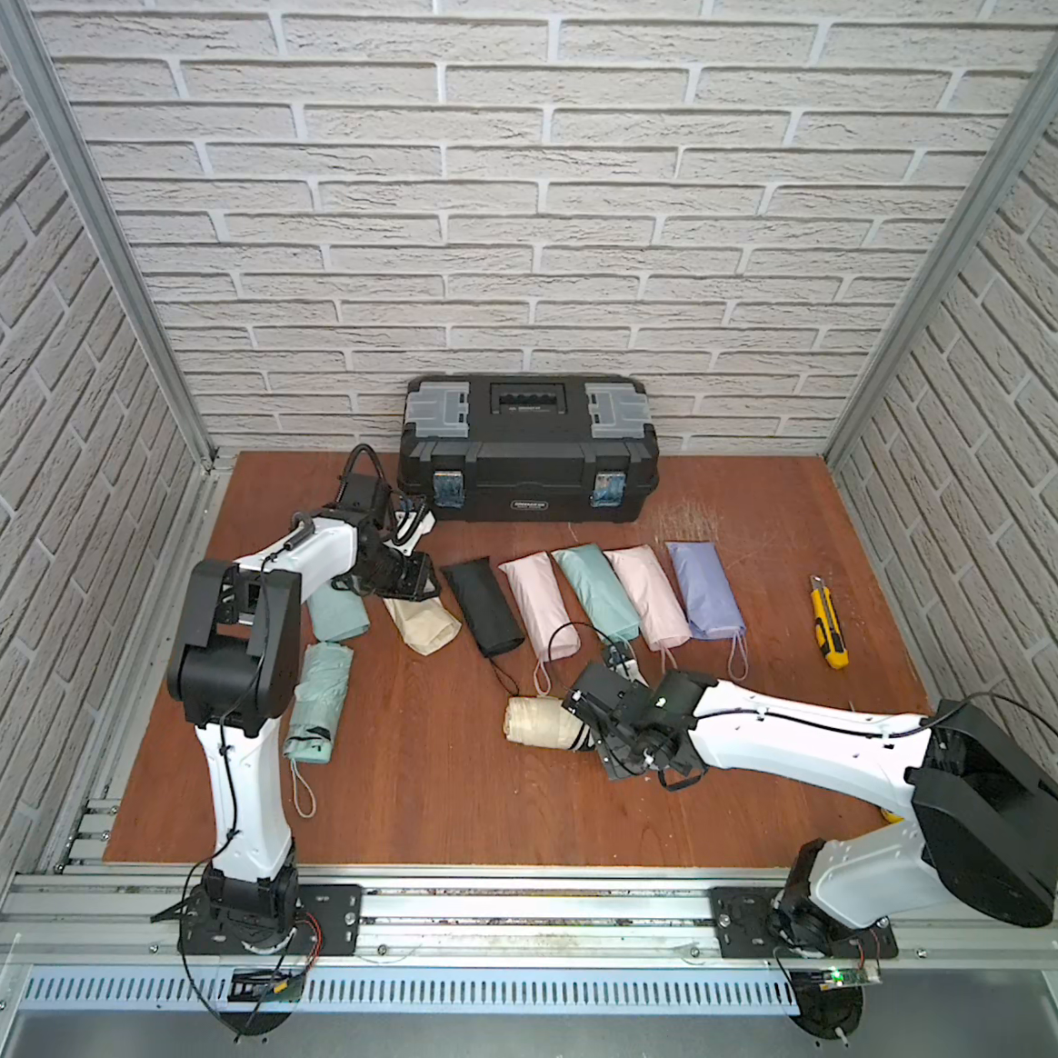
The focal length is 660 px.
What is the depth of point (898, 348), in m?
1.05
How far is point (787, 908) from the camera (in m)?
0.68
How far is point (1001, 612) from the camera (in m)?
0.86
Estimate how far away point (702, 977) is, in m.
0.73
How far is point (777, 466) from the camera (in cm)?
123.0
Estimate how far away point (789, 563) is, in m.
1.08
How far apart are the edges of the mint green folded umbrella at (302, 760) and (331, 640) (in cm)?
16.4
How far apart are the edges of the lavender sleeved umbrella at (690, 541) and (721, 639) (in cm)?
17.2
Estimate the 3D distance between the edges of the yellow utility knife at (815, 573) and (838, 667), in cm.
15.4
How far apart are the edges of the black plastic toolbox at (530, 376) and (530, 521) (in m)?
0.24
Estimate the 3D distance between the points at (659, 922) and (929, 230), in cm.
100.1
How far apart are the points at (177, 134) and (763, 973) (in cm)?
122.4
